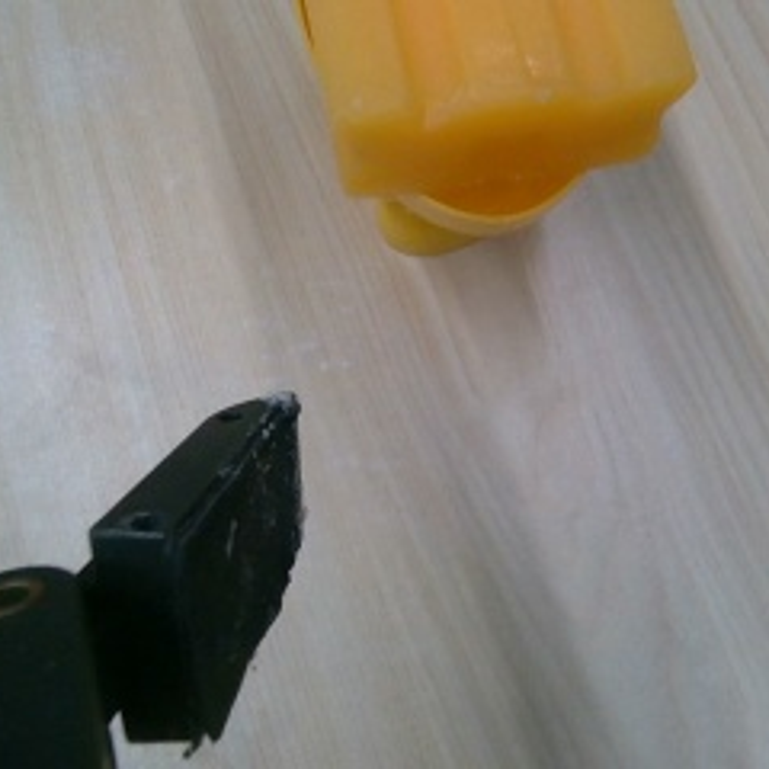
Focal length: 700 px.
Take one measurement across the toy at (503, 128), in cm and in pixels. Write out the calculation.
Actual span ≈ 6.5 cm
Opposite edges: (331, 128), (658, 128)
Span in the image = 658 − 331 = 327 px
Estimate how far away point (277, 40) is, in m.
0.23
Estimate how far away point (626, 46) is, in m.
0.13
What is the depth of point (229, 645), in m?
0.07
